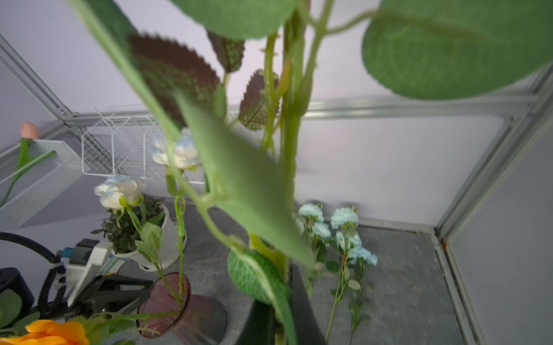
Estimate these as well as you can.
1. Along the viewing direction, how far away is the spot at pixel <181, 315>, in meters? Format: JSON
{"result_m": 0.344}
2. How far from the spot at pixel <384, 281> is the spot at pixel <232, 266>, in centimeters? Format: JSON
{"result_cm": 56.9}
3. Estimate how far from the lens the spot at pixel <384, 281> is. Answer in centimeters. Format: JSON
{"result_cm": 50.7}
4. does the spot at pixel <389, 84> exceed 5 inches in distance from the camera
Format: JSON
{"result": false}
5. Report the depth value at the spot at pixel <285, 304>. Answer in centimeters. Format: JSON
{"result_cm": 6.5}
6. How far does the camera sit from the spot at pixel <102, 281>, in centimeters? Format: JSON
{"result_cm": 36.2}
